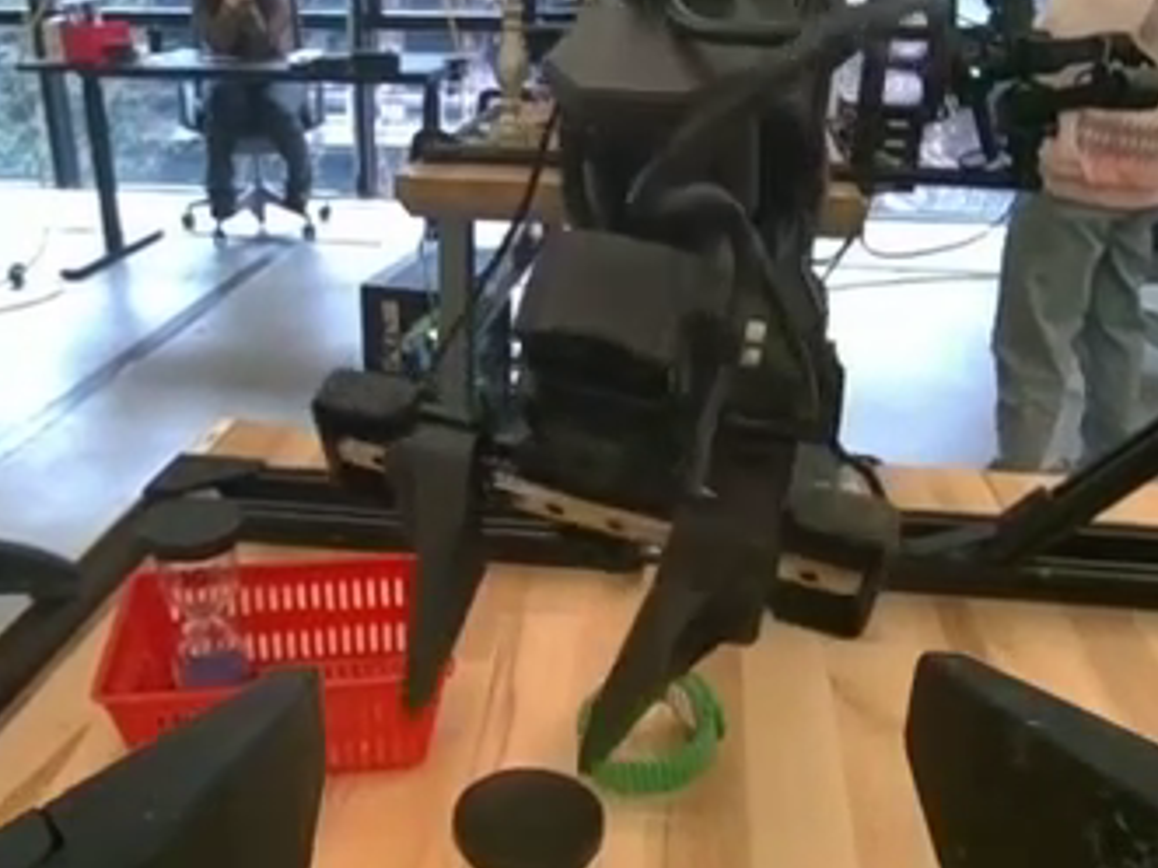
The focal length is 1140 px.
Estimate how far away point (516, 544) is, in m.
0.697
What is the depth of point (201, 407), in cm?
326.2
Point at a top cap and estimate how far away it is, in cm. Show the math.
Location: (190, 530)
Edge pixels: (141, 530), (239, 530)
Span in the image = 239 − 141 = 98 px
Actual span ≈ 4.6 cm
Depth = focal length × actual span / span in the image = 1140 × 4.6 / 98 = 53.5 cm
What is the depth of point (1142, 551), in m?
0.676
